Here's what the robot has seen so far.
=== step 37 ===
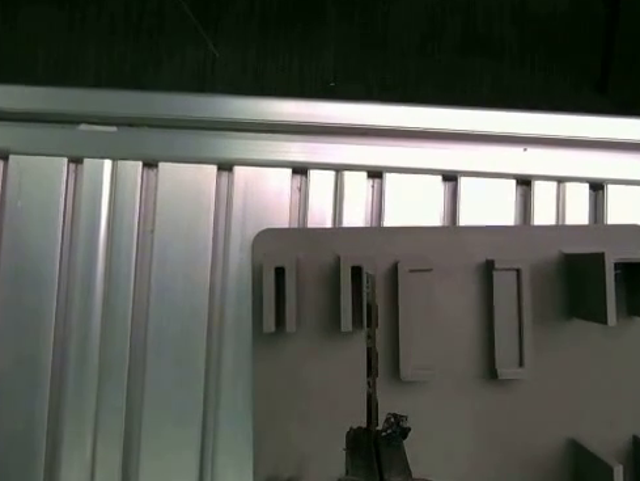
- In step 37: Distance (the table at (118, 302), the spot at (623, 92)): 113.1 cm.
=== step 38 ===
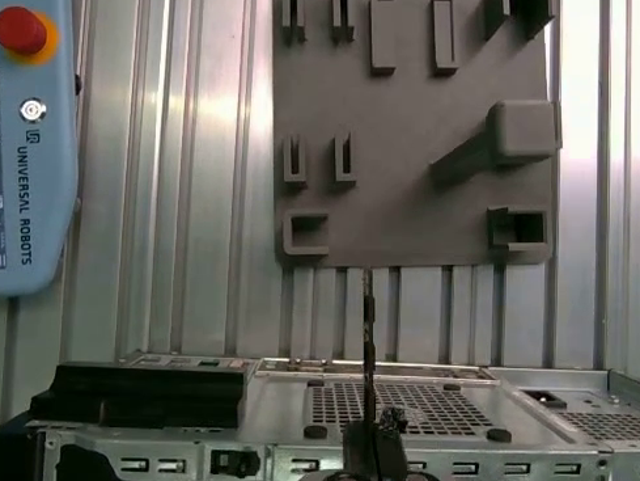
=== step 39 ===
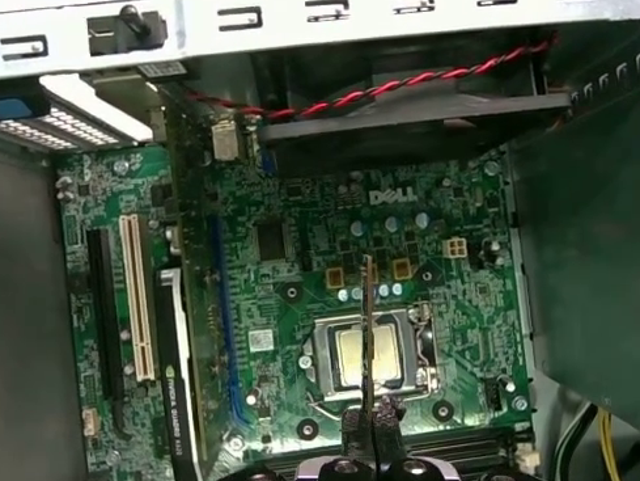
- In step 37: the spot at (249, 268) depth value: 26.8 cm.
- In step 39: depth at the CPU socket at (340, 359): 28.0 cm.
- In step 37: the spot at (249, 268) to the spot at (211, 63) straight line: 90.1 cm.
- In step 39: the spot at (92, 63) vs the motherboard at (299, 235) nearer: The spot at (92, 63).
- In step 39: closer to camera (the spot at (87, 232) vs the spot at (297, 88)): The spot at (297, 88).
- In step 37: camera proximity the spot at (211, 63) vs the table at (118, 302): The table at (118, 302).
